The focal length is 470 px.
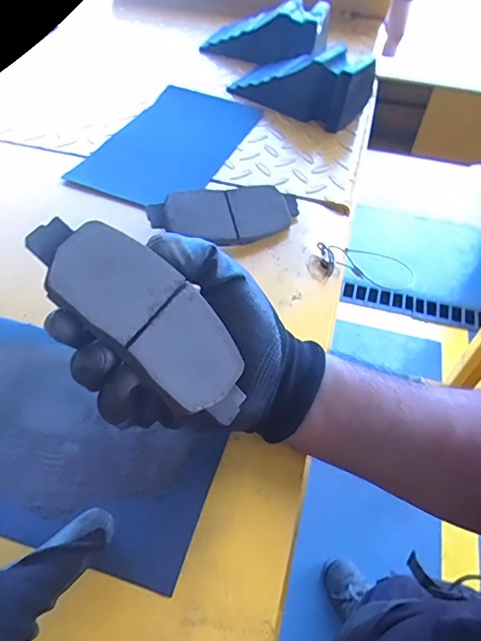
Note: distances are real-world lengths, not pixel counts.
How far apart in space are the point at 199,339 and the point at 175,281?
3.6cm

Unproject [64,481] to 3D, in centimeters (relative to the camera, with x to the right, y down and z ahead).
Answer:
(-11.1, 10.2, 29.5)

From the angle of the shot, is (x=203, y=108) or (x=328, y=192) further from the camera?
(x=203, y=108)

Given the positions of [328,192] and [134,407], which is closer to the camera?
[134,407]

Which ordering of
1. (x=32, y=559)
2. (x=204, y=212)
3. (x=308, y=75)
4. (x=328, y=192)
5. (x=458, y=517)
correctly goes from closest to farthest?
(x=32, y=559), (x=458, y=517), (x=204, y=212), (x=328, y=192), (x=308, y=75)

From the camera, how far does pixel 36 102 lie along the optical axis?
1.954ft

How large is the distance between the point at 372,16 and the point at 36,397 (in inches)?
33.95

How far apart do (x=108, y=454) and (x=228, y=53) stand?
63.4cm

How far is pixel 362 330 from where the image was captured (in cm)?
191.7

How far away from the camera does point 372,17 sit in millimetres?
831

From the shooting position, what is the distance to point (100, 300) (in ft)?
0.80

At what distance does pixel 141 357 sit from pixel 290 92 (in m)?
0.46

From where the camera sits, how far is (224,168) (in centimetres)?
51.9

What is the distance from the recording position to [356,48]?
761 mm

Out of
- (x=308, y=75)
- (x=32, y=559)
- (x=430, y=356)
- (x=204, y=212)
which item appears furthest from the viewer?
(x=430, y=356)

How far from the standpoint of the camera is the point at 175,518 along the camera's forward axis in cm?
28.5

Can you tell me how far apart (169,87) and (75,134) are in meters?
0.16

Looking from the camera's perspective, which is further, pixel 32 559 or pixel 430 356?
pixel 430 356

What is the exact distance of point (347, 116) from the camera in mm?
568

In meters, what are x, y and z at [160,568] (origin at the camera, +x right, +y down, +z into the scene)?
(-0.046, 0.142, 0.266)

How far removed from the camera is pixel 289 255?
42.9 centimetres

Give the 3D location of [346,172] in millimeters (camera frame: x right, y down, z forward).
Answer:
(119, -166, 521)

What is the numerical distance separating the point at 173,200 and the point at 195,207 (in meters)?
0.02
